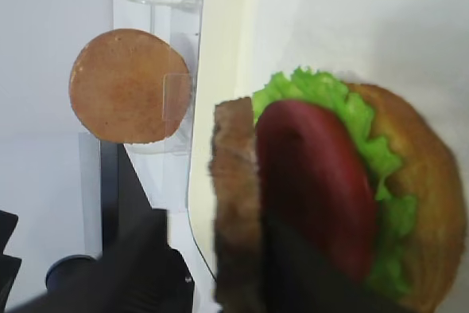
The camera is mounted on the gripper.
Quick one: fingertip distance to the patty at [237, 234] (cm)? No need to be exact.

2 centimeters.

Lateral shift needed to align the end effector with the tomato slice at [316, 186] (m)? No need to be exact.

Right by 0.03 meters.

